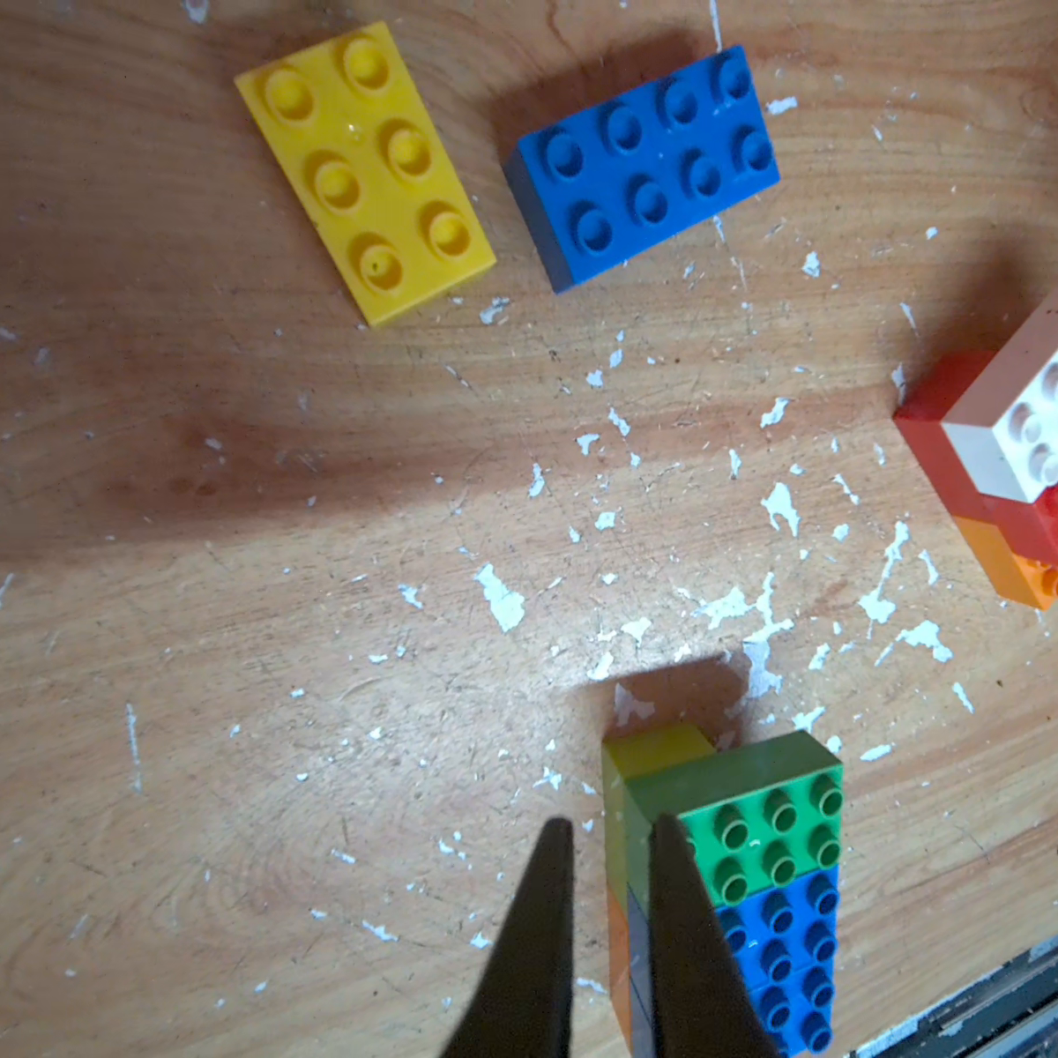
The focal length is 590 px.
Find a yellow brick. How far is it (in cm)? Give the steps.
Location: (333, 100)
Endpoints: (302, 204), (437, 136)
Size in the image = sqrt((437 - 302)^2 + (204 - 136)^2) = 151 px
Real size ≈ 3.1 cm
Depth = focal length * real size / size in the image = 590 * 3.1 / 151 = 12.1 cm
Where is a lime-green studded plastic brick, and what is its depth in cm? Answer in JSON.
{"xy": [756, 799], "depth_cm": 16.7}
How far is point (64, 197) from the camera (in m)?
0.122
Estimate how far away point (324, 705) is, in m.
0.158
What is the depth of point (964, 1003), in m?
0.294
